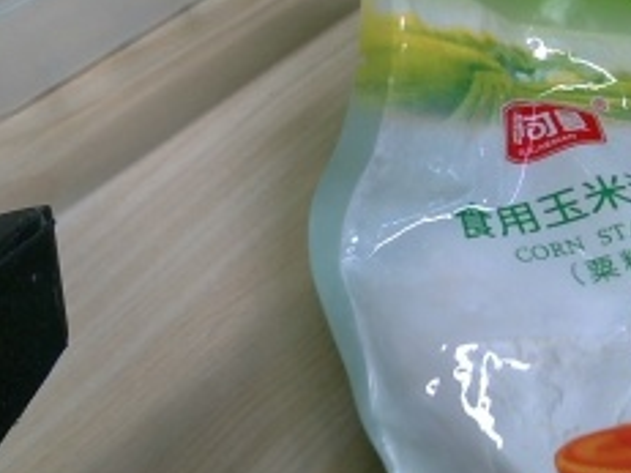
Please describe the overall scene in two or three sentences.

A shiny, mostly white packet with a green and yellow landscape design at its top lies on a light wood-grain surface and extends beyond the right side of the view. A black, angular object enters from the left edge, and a greyish area is visible in the upper left corner. Bright reflections of light appear on the packet.

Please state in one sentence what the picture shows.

The picture shows part of a glossy packet with green Chinese lettering and a red logo, lying on a pale wood-grain surface with a black object at the left edge.

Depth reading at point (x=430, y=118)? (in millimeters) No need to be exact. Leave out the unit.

145

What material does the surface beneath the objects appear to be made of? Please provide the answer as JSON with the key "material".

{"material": "wood or wood-effect laminate"}

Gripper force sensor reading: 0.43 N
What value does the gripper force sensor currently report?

The gripper force sensor reports 0.43 N.

